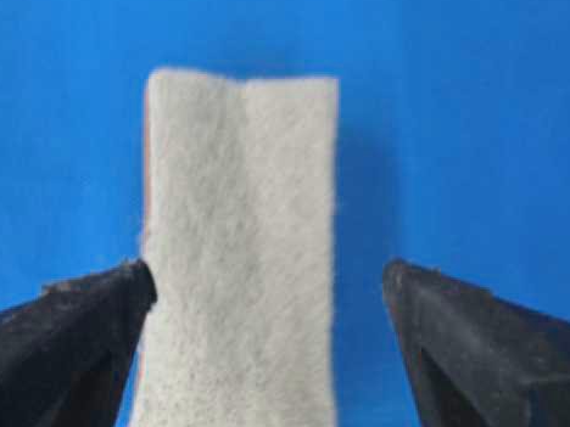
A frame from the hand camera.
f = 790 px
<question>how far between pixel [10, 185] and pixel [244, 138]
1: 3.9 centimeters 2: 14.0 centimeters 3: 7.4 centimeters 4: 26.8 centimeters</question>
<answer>3</answer>
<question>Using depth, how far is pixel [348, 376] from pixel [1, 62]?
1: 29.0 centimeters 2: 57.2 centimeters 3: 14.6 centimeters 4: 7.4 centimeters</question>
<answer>3</answer>
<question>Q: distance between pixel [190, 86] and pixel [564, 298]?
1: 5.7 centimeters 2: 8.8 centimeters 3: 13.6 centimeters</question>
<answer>3</answer>
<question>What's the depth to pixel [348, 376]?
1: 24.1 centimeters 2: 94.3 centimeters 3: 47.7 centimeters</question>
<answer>1</answer>
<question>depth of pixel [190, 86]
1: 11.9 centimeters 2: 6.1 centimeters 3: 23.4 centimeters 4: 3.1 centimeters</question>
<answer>3</answer>
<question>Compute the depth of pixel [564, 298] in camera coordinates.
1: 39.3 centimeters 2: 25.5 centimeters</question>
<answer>2</answer>
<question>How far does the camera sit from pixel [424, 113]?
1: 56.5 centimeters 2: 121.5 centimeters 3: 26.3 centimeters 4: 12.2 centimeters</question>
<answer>3</answer>
